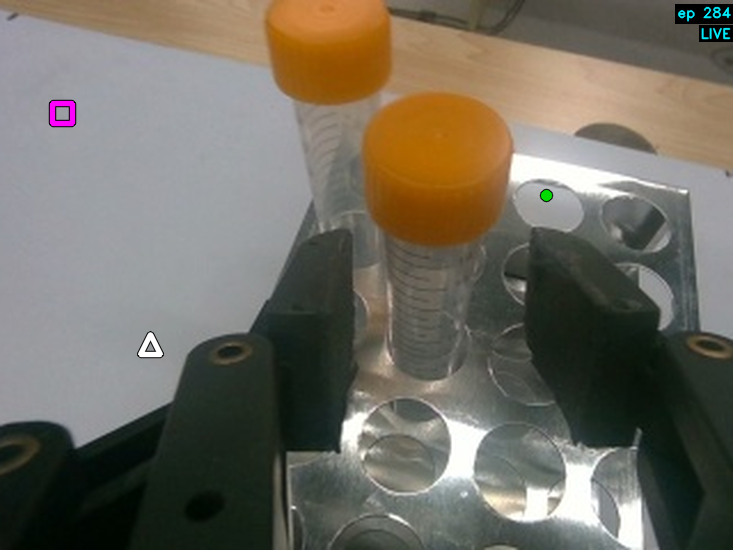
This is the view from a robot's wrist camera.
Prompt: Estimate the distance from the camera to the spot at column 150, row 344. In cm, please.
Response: 19.3 cm.

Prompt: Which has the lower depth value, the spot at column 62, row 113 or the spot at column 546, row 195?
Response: The spot at column 546, row 195.

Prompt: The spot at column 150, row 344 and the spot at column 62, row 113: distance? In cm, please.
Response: 14.4 cm.

